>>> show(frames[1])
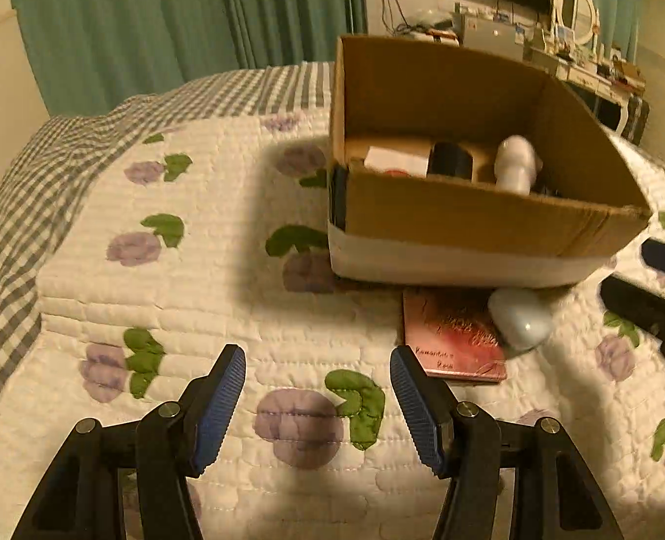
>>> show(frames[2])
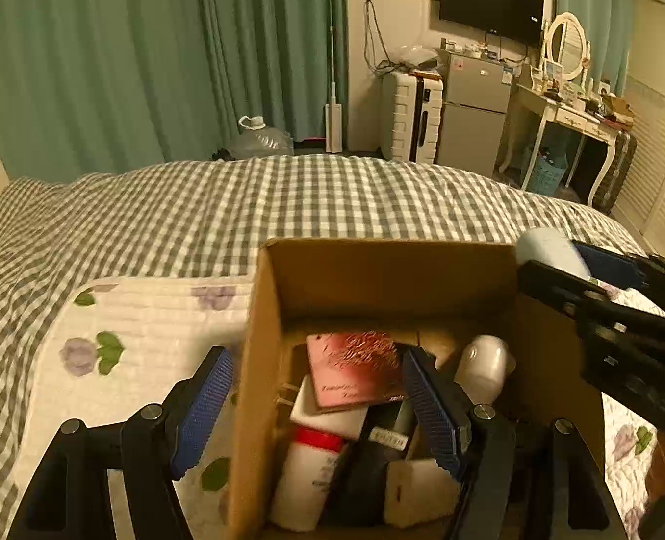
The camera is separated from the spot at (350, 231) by 31.3 cm.
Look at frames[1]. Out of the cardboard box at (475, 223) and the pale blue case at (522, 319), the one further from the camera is the pale blue case.
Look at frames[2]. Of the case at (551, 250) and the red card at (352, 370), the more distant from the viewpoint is the red card.
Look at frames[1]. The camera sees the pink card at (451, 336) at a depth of 17.6 cm.
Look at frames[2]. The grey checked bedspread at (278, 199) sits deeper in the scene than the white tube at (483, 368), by 15.3 cm.
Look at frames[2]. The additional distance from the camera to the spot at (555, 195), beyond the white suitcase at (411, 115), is 25.0 cm.
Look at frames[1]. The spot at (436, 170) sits 24.5 cm from the camera.
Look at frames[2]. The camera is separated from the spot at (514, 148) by 173.0 cm.
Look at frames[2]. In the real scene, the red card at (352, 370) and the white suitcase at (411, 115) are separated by 157.2 cm, point to point.
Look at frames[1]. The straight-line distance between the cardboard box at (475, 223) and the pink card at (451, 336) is 7.8 cm.
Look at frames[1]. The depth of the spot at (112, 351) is 15.1 cm.
